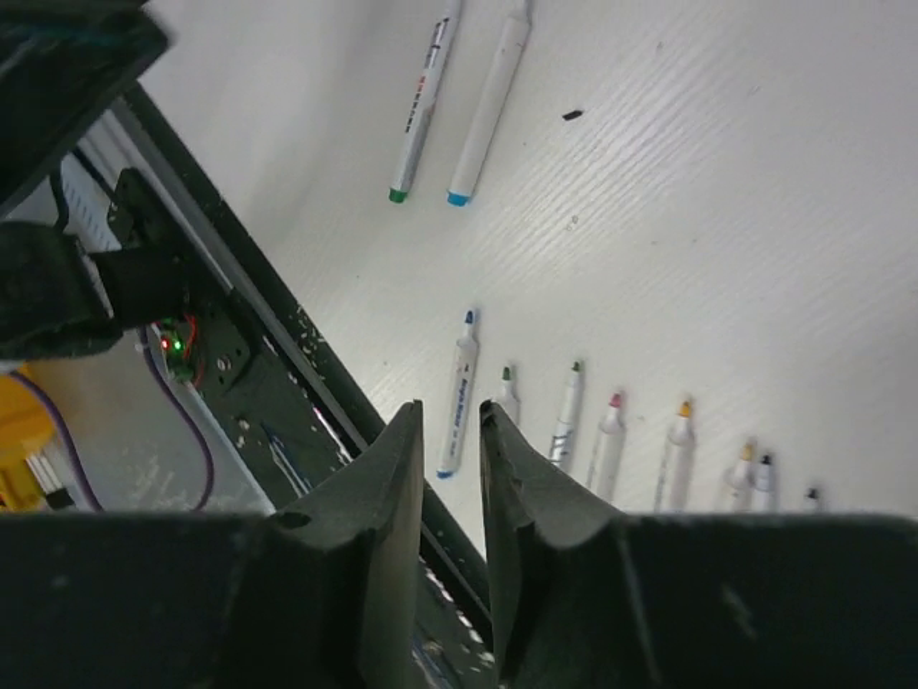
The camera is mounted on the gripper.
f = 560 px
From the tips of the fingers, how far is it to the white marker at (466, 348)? approximately 17.5 cm
